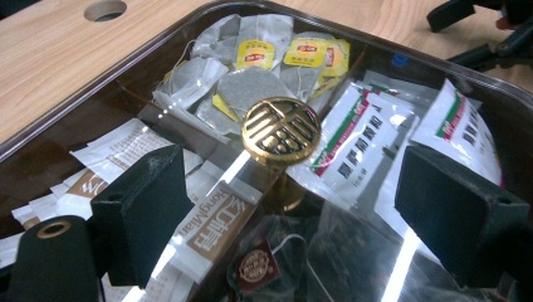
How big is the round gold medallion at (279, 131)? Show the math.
Real size ≈ 3.1 cm
Edge pixels: (241, 131), (319, 131)
Size in the image = 319 − 241 = 78 px
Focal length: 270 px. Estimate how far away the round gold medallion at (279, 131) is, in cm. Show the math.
Distance = focal length × real size ÷ size in the image = 270 × 3.1 ÷ 78 = 10.7 cm
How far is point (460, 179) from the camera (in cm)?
6.9
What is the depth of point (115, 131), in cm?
18.8
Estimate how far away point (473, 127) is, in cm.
15.2
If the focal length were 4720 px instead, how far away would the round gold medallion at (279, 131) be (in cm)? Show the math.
Distance = focal length × real size ÷ size in the image = 4720 × 3.1 ÷ 78 = 187.6 cm
